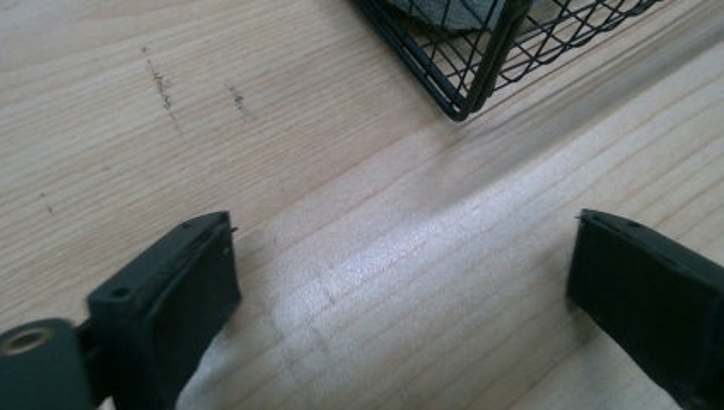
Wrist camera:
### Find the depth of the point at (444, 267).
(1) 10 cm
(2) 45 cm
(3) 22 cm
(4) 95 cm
(1) 10 cm

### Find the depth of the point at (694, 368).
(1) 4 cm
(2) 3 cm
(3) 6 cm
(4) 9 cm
(3) 6 cm

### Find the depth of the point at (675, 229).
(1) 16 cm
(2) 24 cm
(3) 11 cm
(3) 11 cm

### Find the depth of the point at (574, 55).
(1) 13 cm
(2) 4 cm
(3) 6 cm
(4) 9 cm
(1) 13 cm

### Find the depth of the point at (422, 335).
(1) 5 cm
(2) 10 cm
(2) 10 cm

